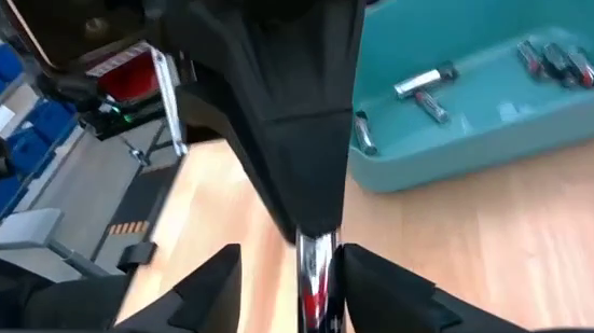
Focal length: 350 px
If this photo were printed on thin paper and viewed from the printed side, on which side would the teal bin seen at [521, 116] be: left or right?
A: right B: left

A

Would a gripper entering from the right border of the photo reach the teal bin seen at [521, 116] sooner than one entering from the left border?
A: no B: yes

B

